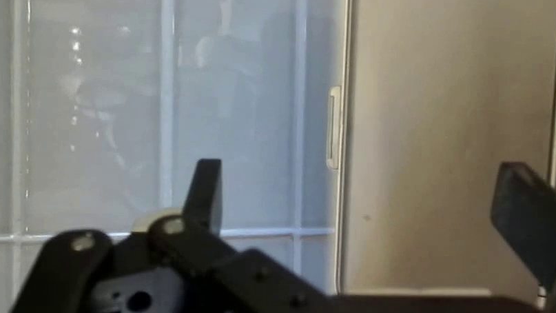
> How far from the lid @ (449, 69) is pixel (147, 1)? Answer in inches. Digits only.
8.8
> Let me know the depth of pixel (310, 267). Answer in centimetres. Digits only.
41.7
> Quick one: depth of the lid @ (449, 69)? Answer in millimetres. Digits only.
272
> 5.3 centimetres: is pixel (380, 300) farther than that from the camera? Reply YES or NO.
YES.
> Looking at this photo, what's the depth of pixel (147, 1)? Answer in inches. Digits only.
14.5
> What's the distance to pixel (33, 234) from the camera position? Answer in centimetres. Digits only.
36.6
